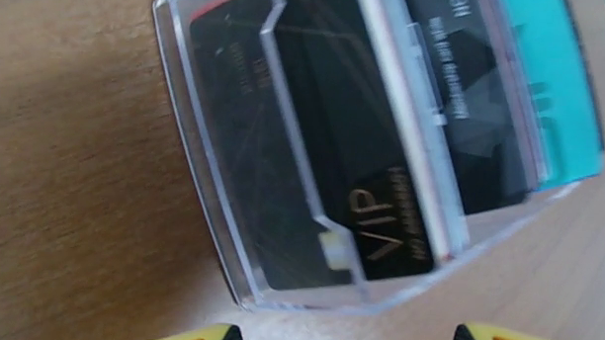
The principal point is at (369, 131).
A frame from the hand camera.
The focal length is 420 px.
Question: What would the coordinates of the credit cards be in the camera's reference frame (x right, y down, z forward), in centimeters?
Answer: (0.5, 0.4, 9.7)

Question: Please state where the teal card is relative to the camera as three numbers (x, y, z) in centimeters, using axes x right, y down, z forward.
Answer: (6.5, -2.4, 12.4)

